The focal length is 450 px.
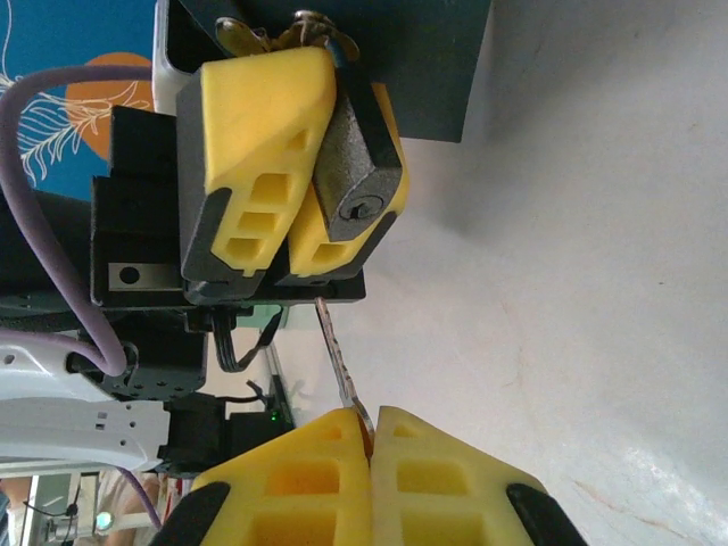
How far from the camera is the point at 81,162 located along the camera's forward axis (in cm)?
66.6

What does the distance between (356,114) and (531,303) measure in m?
0.097

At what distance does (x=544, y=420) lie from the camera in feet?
0.481

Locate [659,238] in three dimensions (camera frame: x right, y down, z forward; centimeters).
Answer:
(7.7, -0.9, 11.4)

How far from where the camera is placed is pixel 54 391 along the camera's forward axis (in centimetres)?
27.0

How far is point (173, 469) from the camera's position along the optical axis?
1.501ft

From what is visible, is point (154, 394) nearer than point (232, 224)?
No

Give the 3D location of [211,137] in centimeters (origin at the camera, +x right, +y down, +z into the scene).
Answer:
(-3.3, -3.0, 9.7)

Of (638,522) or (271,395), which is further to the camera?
(271,395)

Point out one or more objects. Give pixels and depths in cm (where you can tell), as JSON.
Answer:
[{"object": "thin brassy key", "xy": [333, 347]}, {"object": "small dark metal padlock", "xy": [357, 170], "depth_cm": 9.8}]

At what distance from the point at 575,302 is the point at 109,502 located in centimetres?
107.6

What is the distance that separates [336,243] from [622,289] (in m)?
0.082

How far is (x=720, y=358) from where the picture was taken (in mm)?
98

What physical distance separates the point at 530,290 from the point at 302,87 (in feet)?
0.346

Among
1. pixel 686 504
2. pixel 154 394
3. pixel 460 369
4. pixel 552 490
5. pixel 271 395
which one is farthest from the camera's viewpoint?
pixel 271 395

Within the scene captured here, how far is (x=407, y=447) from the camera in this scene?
0.244 ft

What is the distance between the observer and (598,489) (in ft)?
0.411

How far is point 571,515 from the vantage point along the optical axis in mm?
133
